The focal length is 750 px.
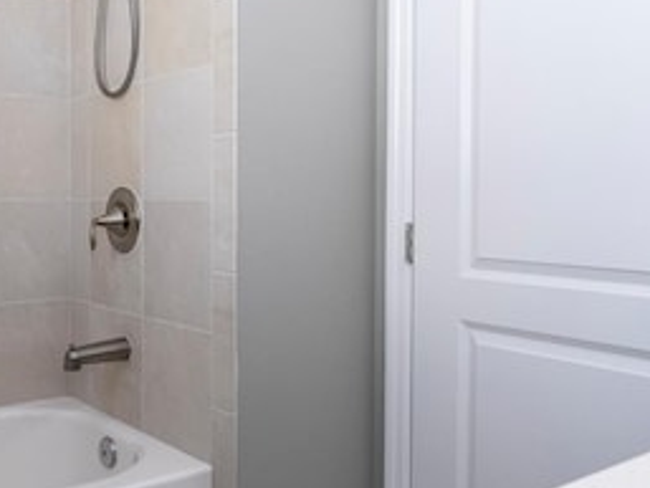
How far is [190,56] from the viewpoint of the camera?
5.55 ft

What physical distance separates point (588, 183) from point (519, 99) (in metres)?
0.22

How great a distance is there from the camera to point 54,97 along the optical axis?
203 centimetres

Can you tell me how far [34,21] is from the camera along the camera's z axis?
77.5 inches

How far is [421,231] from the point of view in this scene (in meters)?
1.79

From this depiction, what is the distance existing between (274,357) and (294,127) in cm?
52

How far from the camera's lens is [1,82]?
1912 millimetres

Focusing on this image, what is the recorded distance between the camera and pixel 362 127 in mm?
1850

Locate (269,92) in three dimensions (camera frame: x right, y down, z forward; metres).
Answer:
(-0.13, -0.34, 1.65)

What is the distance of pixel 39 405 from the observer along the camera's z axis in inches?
79.1

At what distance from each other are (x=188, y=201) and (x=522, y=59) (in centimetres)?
77

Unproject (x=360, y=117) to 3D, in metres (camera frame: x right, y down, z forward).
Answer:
(0.07, -0.31, 1.84)

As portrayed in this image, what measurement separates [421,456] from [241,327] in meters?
0.55

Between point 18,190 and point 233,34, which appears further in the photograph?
point 18,190

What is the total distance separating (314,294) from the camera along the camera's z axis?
1.77 m

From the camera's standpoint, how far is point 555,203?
1.58 metres

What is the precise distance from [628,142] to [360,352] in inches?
30.0

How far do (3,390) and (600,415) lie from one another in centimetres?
147

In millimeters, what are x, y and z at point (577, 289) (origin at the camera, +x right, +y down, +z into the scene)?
(472, 86, 1566)
